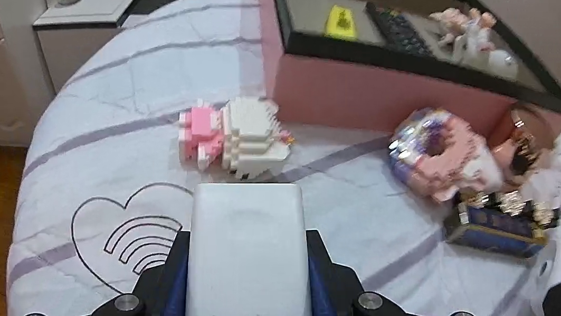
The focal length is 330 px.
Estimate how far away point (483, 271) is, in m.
0.138
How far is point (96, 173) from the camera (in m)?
0.152
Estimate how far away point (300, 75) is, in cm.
16.9
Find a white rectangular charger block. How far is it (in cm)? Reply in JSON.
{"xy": [247, 260], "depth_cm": 10.1}
